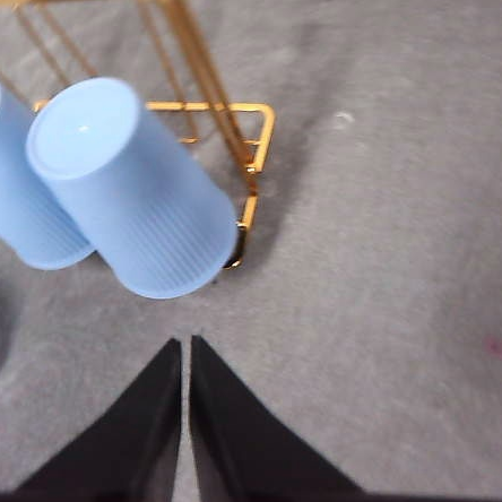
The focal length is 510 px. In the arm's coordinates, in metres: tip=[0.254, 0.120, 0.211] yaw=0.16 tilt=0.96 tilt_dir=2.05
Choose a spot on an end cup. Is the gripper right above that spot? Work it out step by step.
End cup: pixel (130, 189)
Spot straight below the gripper: (324, 450)
Gap right in the image ≈ -0.047 m
Gap up in the image ≈ 0.092 m
Image right, in the arm's axes = (cos(yaw), sin(yaw)) = (cos(0.16), sin(0.16)) = (0.987, 0.159)
Image up, in the arm's axes = (-sin(yaw), cos(yaw)) = (-0.159, 0.987)
Move = gap right * image right + gap up * image up = -0.047 * (0.987, 0.159) + 0.092 * (-0.159, 0.987) = (-0.061, 0.083) m
Goal = tip + move = (0.254, 0.120) + (-0.061, 0.083) = (0.193, 0.203) m
Distance to move = sqrt((-0.061)^2 + 0.083^2) = 0.103 m
Lined up (within 0.02 m)? 0.103 >= 0.02, so no
